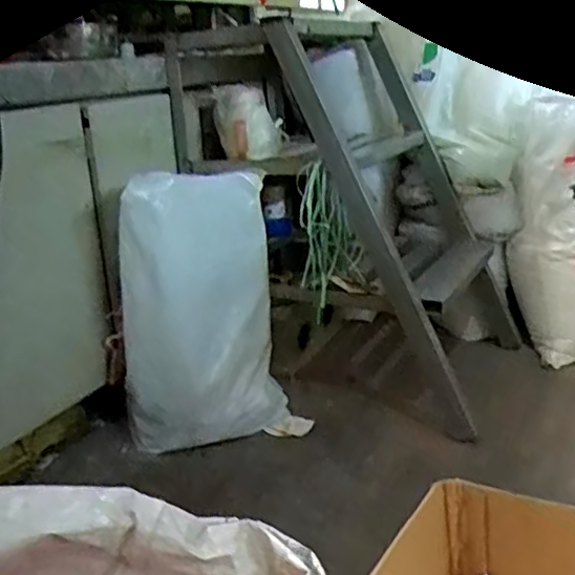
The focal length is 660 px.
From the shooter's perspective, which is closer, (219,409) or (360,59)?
(219,409)

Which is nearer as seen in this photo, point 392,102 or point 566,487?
point 566,487

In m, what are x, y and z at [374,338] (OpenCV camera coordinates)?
(0.237, 0.139, 1.799)

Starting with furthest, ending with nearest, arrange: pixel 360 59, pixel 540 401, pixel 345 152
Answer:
1. pixel 360 59
2. pixel 540 401
3. pixel 345 152

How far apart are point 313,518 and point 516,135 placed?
1.09 metres

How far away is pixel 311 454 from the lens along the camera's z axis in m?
1.42

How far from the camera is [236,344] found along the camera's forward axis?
4.594 feet

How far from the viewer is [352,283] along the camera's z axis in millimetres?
1493

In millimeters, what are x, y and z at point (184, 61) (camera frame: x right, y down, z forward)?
(-243, -531, 1554)

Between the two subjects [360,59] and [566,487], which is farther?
[360,59]

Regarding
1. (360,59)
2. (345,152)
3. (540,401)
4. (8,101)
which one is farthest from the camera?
(360,59)

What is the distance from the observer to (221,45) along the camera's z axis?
169.6cm

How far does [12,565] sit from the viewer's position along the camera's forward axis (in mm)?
734

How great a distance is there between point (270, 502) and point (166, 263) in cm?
54.5

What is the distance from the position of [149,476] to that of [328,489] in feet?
1.24

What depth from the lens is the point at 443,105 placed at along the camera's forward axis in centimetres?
174.4

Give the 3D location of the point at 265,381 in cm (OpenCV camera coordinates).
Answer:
(-4.9, 21.5, 151.1)

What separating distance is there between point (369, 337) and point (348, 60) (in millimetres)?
741

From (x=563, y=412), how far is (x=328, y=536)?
0.65 m

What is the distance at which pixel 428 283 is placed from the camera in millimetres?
1390

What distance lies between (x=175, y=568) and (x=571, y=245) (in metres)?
1.30

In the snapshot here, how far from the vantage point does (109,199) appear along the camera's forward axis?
4.511 feet

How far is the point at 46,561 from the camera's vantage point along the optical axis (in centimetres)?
75.8
